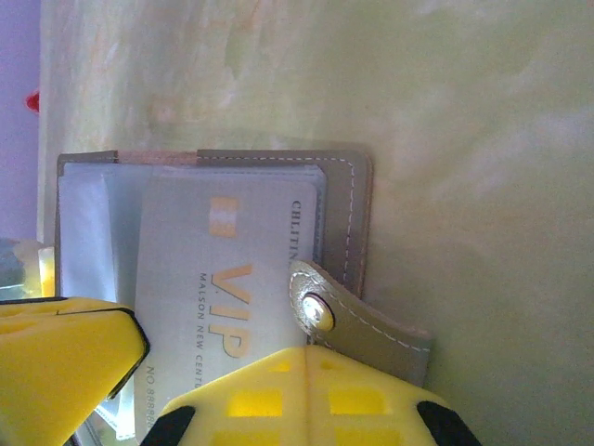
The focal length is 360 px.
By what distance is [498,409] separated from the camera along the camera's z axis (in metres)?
0.067

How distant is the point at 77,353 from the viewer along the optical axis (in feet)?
0.306

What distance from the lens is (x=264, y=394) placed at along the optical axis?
0.232 ft

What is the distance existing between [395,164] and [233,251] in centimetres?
4.9

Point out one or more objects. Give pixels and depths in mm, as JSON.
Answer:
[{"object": "holder", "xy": [339, 214], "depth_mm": 92}]

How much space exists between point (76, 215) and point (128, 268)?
0.036m

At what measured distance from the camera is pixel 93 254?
0.136 meters

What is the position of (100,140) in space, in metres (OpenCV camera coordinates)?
(-0.141, -0.059, 0.253)

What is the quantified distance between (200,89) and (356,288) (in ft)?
0.356

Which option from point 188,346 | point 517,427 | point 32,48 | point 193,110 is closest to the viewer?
point 517,427

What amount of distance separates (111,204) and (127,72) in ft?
0.411

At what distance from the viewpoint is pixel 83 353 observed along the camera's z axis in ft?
0.310

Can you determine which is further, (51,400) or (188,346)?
(188,346)

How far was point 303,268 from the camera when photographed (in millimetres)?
88

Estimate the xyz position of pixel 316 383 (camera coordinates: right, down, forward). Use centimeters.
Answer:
(0.3, 3.1, 7.1)

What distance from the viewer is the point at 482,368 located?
0.069 metres

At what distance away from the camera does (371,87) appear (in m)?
0.087

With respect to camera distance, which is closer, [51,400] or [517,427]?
[517,427]
